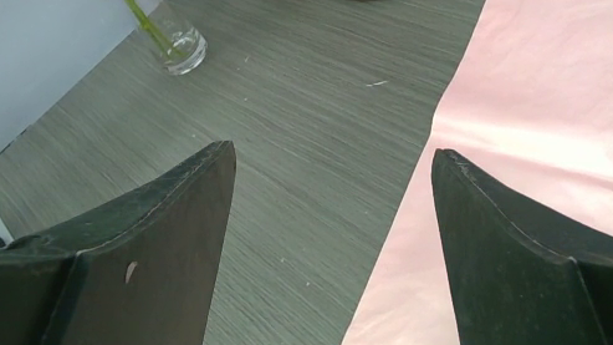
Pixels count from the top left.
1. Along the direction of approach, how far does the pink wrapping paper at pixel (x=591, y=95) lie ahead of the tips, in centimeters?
19.5 centimeters
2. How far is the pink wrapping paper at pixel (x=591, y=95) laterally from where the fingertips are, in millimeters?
Right by 221 millimeters
